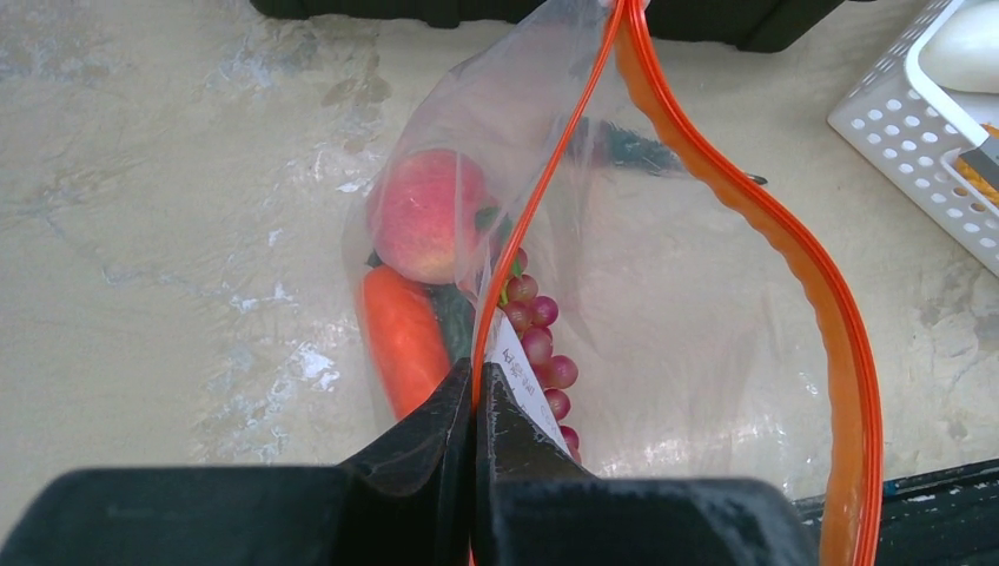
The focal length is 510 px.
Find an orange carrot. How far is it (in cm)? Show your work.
Pixel: (401, 327)
Edges: (370, 349), (437, 325)
Size in pixels = √((437 − 370)² + (349 − 325)²) = 71 px
True size ≈ 4.0 cm
Depth = focal length × true size ÷ size in pixels = 510 × 4.0 ÷ 71 = 28.7 cm
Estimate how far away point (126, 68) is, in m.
0.346
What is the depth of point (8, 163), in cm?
33.7
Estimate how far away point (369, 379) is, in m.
0.335
